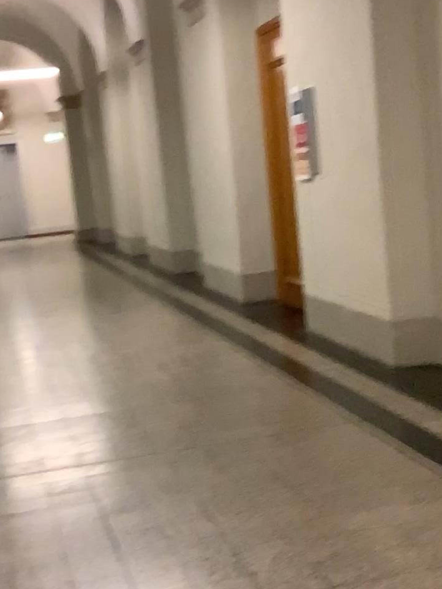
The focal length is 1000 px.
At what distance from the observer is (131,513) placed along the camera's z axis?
408 cm

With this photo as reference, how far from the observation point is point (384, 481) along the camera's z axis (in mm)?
4214

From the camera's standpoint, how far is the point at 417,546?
351 cm

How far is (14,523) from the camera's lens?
4.06 m
